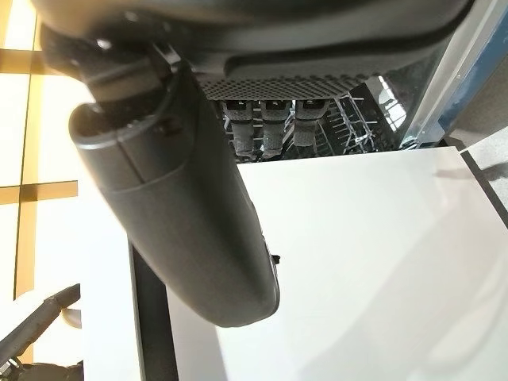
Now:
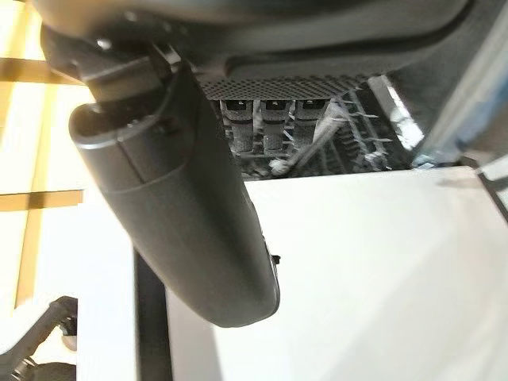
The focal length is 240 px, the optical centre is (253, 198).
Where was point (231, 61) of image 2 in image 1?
on the gripper
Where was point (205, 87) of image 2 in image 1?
on the gripper
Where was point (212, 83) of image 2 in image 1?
on the gripper
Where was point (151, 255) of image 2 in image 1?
on the gripper
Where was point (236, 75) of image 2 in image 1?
on the gripper
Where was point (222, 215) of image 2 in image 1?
on the gripper
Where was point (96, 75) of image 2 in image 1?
on the gripper
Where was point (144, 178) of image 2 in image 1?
on the gripper
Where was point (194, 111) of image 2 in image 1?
on the gripper
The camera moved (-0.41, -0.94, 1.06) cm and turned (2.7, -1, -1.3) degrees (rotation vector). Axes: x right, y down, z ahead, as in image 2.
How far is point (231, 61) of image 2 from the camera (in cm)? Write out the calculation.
In image 1: it moves with the camera, so can't triangulate
Depth by eye ≈ 5.1 cm
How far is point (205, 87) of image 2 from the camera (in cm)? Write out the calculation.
In image 1: it moves with the camera, so can't triangulate
Depth by eye ≈ 7.3 cm
